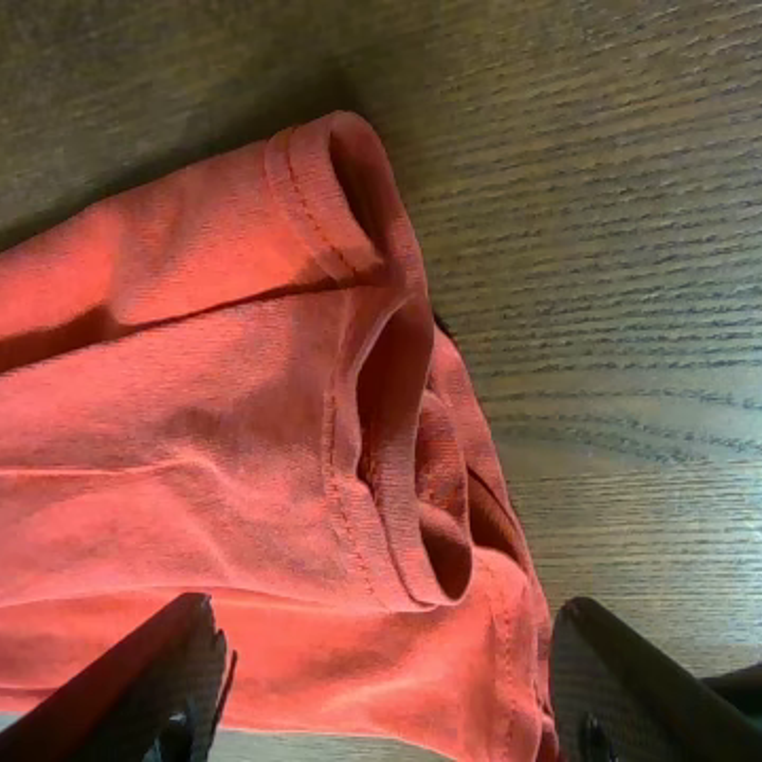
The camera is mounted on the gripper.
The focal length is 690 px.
Prompt: Should the end effector go left or right so it's aligned with the cloth located at (x=157, y=413)? Reply in plain English.
Response: I'm going with left.

Prompt: How much distance separates the camera from the cloth located at (x=157, y=413)? Reply in plain English.
Response: I'd estimate 0.163m.

